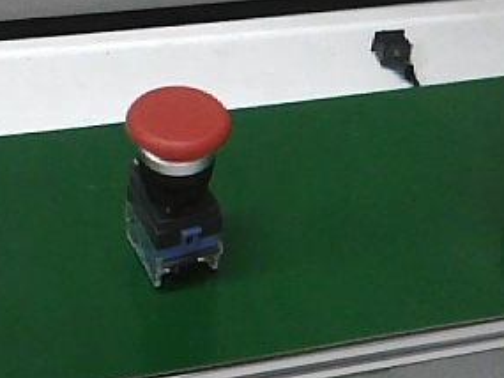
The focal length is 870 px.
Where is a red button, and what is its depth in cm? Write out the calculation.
Pixel: (175, 122)
Edges: (126, 124), (230, 124)
Size in pixels = 230 − 126 = 104 px
Real size ≈ 3.6 cm
Depth = focal length × real size ÷ size in pixels = 870 × 3.6 ÷ 104 = 30.1 cm
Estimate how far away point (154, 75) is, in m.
0.560
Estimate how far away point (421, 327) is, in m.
0.348
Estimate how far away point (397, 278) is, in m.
0.365
